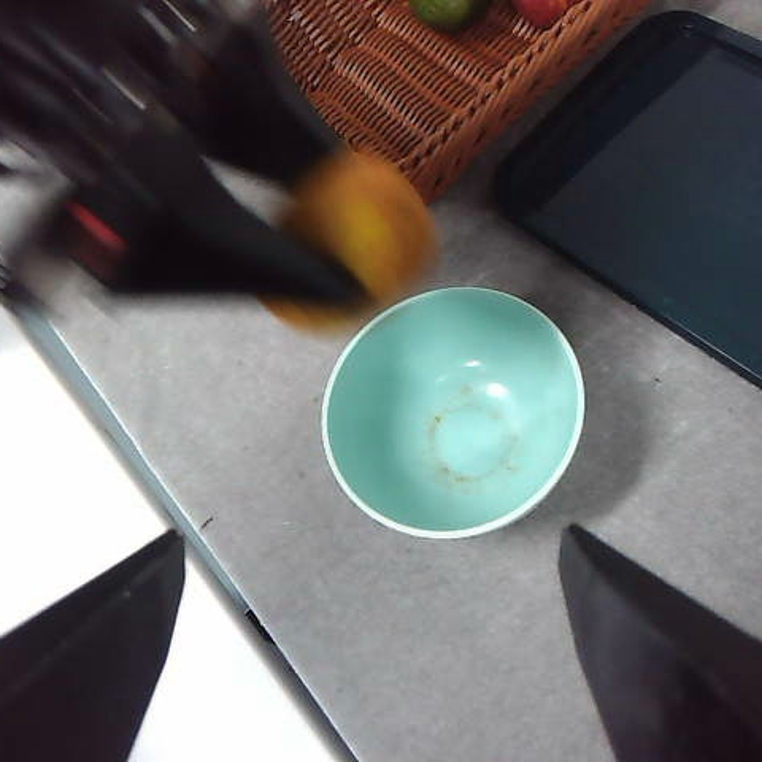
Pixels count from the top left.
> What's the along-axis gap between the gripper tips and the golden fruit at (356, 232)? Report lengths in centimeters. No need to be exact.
About 10 cm
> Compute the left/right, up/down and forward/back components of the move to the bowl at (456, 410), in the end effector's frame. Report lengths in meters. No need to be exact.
Right by 0.04 m; down by 0.08 m; forward by 0.24 m
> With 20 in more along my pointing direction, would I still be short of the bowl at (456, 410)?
No
